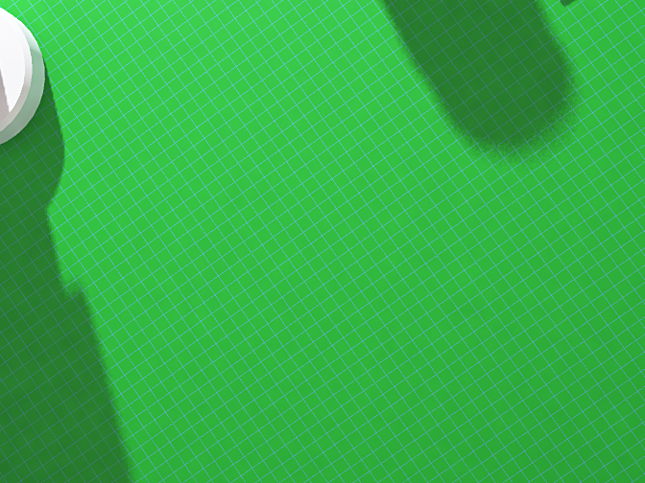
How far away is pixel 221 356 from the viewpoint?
79.5 cm

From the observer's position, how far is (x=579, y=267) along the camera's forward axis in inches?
30.51

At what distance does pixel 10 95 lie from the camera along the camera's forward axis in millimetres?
780

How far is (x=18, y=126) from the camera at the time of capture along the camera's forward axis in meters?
0.80

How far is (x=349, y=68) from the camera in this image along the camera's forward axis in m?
0.79

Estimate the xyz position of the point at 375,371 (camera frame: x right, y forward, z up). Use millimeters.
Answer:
(39, 785, -95)

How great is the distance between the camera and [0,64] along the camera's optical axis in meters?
0.78

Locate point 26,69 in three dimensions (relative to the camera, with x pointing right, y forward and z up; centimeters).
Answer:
(-21.7, 78.0, 12.6)

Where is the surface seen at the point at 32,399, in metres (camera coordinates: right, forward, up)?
(-0.220, 0.807, -0.119)

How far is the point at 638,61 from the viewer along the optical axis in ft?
2.55

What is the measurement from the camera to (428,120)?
2.584 ft

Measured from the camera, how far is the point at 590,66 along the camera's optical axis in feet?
2.56
